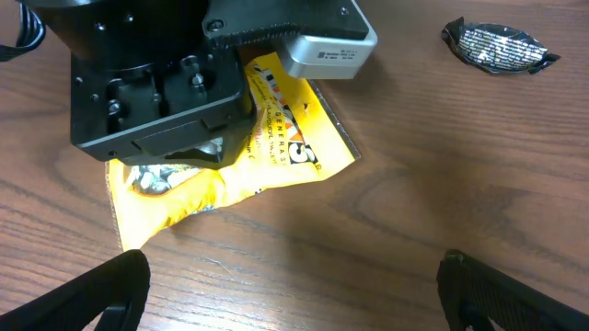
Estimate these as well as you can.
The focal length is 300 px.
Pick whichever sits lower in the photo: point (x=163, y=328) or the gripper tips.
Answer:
point (x=163, y=328)
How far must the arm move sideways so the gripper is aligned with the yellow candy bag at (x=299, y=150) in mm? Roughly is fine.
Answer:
right by 4 millimeters
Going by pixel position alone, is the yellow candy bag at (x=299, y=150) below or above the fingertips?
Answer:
above
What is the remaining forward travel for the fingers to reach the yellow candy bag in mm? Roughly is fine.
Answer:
106 millimeters
